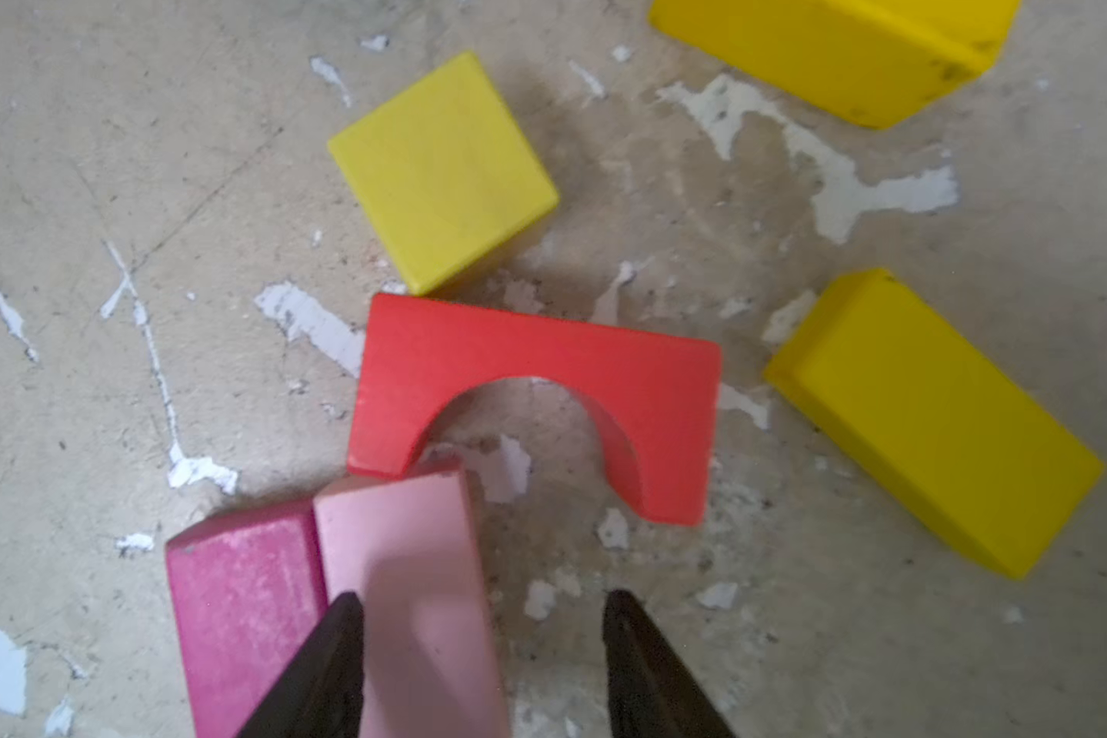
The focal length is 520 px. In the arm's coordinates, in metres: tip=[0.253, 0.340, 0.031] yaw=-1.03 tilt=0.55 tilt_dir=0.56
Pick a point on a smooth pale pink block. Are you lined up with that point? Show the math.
Smooth pale pink block: pixel (398, 539)
Spot straight below the gripper: (476, 607)
Gap right in the picture ≈ -0.015 m
Gap up in the picture ≈ 0.012 m
Picture right, in the arm's axes = (cos(yaw), sin(yaw)) = (cos(-1.03), sin(-1.03)) = (0.515, -0.857)
Picture up, in the arm's axes = (-sin(yaw), cos(yaw)) = (0.857, 0.515)
Move = gap right · picture right + gap up · picture up = -0.015 · (0.515, -0.857) + 0.012 · (0.857, 0.515) = (0.003, 0.019) m
New position = tip + move = (0.253, 0.340) + (0.003, 0.019) = (0.256, 0.359) m
Length of the move = √(0.003² + 0.019²) = 0.019 m
Lined up (within 0.02 m)? 0.019 < 0.02, so yes
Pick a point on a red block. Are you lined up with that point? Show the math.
Red block: pixel (438, 347)
Spot straight below the gripper: (476, 607)
Gap right in the picture ≈ -0.006 m
Gap up in the picture ≈ 0.047 m
Picture right, in the arm's axes = (cos(yaw), sin(yaw)) = (cos(-1.03), sin(-1.03)) = (0.515, -0.857)
Picture up, in the arm's axes = (-sin(yaw), cos(yaw)) = (0.857, 0.515)
Move = gap right · picture right + gap up · picture up = -0.006 · (0.515, -0.857) + 0.047 · (0.857, 0.515) = (0.037, 0.029) m
New position = tip + move = (0.253, 0.340) + (0.037, 0.029) = (0.290, 0.369) m
Length of the move = √(0.037² + 0.029²) = 0.047 m
Lined up (within 0.02 m)? 0.047 ≥ 0.02, so no
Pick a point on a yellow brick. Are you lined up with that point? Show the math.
Yellow brick: pixel (905, 395)
Spot straight below the gripper: (476, 607)
Gap right in the picture ≈ 0.085 m
Gap up in the picture ≈ 0.039 m
Picture right, in the arm's axes = (cos(yaw), sin(yaw)) = (cos(-1.03), sin(-1.03)) = (0.515, -0.857)
Picture up, in the arm's axes = (-sin(yaw), cos(yaw)) = (0.857, 0.515)
Move = gap right · picture right + gap up · picture up = 0.085 · (0.515, -0.857) + 0.039 · (0.857, 0.515) = (0.077, -0.053) m
New position = tip + move = (0.253, 0.340) + (0.077, -0.053) = (0.330, 0.287) m
Length of the move = √(0.077² + (-0.053)²) = 0.093 m
Lined up (within 0.02 m)? 0.093 ≥ 0.02, so no
